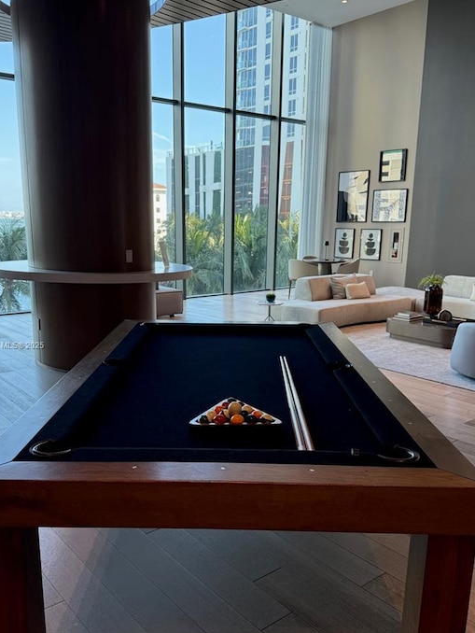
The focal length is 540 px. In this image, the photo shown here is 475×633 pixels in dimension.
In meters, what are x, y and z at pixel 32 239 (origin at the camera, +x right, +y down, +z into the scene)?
(-1.95, -0.73, 5.14)

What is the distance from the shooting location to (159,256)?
9.85m

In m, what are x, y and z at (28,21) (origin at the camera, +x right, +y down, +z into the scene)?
(-1.81, -2.55, 4.78)

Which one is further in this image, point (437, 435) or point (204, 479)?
point (437, 435)

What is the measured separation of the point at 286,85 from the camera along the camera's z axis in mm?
11316

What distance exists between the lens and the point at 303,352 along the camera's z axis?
2.81 metres

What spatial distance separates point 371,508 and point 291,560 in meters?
1.10

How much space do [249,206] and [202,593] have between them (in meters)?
9.54

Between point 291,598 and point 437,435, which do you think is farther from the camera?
point 291,598

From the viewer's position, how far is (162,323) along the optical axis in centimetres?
331

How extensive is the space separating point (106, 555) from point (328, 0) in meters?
10.6

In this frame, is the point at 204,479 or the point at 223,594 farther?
the point at 223,594

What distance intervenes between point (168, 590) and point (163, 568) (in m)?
0.15

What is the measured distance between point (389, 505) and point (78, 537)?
165 cm

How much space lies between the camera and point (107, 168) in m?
4.82

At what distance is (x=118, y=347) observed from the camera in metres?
2.65

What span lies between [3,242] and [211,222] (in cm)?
387

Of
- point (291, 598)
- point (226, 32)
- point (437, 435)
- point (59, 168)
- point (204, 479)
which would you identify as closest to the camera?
point (204, 479)

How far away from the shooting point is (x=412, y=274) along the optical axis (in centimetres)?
1018

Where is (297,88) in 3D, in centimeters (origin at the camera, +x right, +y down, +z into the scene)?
(123, -470, 1152)

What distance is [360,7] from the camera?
10586mm

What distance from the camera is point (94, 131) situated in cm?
475

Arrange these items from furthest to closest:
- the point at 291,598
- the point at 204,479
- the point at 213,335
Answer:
1. the point at 213,335
2. the point at 291,598
3. the point at 204,479
